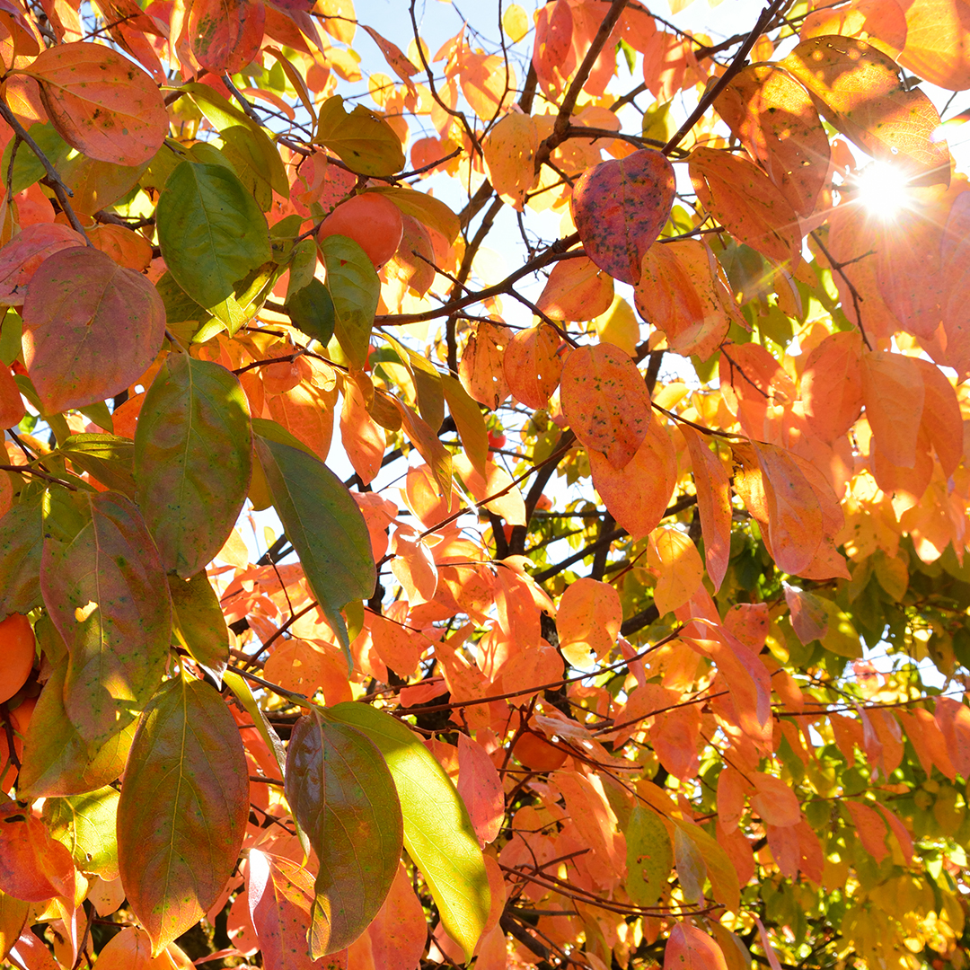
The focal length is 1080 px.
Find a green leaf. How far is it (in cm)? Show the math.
Pixel: (180, 808)
Edges: (159, 947), (193, 681)
Size in the image = sqrt((193 - 159)^2 + (947 - 681)^2) = 268 px
Real size ≈ 12.5 cm
Distance = focal length * real size / size in the image = 1080 * 12.5 / 268 = 50.4 cm
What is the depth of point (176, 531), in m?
0.52
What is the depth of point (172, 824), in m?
0.50
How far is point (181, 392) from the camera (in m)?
0.56
